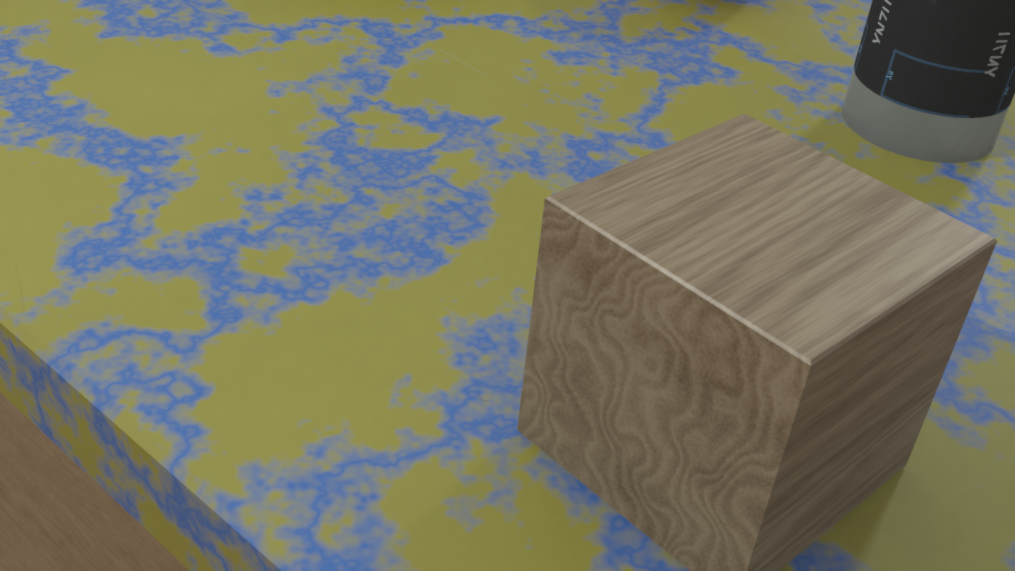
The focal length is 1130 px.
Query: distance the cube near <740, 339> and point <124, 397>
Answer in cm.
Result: 12.5
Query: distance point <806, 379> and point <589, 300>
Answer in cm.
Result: 4.4
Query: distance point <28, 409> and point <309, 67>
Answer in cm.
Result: 14.4
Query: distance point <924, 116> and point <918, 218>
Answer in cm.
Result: 14.3
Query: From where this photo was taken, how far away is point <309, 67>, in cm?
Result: 35.2
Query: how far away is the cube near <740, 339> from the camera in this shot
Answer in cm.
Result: 17.2
